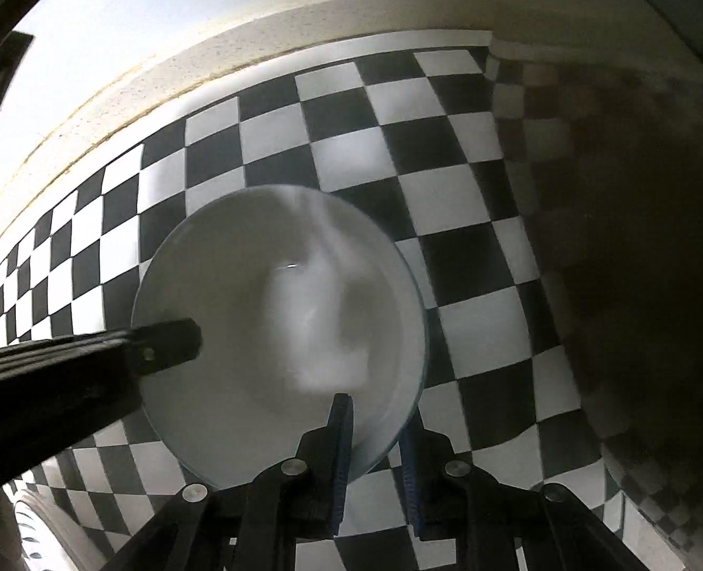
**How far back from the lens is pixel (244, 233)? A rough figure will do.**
14 cm

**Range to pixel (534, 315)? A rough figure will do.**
17 cm

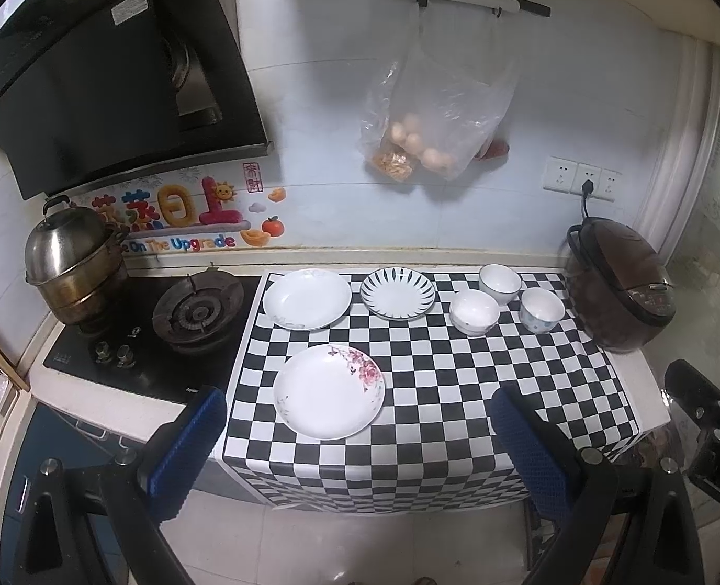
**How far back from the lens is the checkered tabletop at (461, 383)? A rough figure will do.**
62 cm

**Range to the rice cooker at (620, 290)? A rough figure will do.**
57 cm

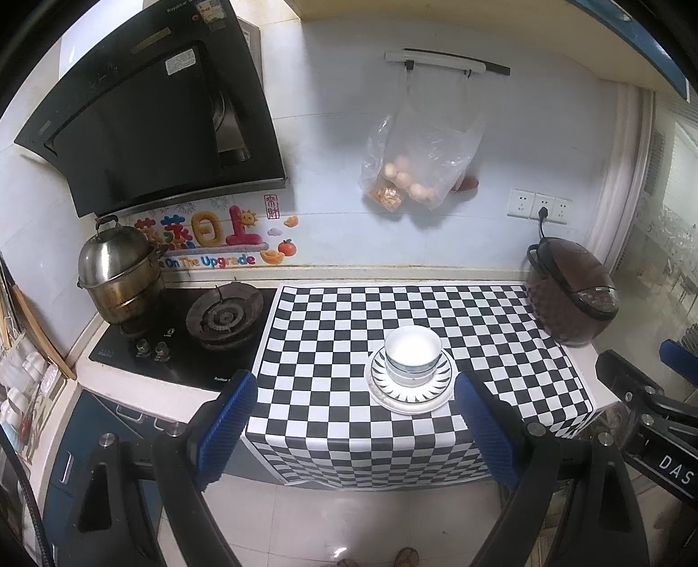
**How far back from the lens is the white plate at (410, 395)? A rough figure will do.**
56 cm

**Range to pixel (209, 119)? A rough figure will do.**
45 cm

